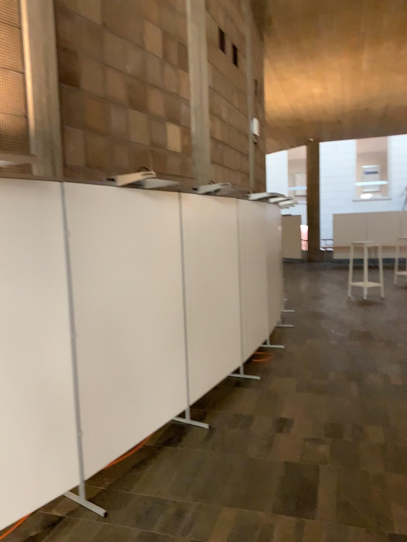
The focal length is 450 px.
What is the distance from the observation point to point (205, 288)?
4137 millimetres

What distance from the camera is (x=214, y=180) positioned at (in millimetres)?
4785

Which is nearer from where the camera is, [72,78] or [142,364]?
[72,78]

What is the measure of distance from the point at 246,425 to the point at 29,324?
81.0 inches

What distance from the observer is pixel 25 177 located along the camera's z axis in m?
2.33

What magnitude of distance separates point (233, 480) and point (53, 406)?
1.24 meters

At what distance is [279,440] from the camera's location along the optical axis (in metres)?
3.40

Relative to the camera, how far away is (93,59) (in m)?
3.13

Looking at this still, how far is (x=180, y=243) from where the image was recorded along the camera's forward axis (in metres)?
3.70

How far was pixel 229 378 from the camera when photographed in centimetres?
471

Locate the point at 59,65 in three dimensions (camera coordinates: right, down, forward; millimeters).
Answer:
(-911, -1269, 2863)

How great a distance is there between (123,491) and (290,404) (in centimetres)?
178

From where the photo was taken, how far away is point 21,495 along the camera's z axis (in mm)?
2408

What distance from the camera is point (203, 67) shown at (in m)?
4.59

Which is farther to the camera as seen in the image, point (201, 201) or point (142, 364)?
point (201, 201)

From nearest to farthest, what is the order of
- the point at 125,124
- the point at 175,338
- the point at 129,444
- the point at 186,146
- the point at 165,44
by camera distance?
the point at 129,444 < the point at 125,124 < the point at 175,338 < the point at 165,44 < the point at 186,146

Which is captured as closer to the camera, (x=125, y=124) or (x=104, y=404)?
(x=104, y=404)

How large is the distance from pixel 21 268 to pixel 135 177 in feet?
3.46

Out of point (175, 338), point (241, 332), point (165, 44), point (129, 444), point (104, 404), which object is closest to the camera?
point (104, 404)

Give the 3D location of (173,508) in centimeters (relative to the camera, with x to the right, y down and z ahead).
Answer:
(-17, 142, 263)

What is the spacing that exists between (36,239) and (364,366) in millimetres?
3765

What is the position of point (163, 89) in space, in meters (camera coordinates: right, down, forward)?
(-0.34, -1.53, 3.91)

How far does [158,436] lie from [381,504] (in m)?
1.62
